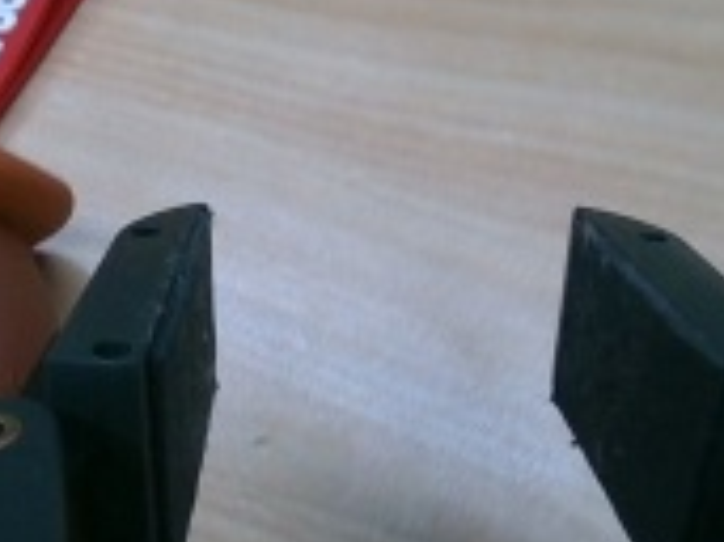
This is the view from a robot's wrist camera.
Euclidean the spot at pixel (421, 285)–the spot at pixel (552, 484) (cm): 3.7
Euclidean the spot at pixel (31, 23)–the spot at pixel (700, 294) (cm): 13.6
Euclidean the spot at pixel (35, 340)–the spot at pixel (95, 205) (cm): 4.3
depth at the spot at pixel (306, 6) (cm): 18.4
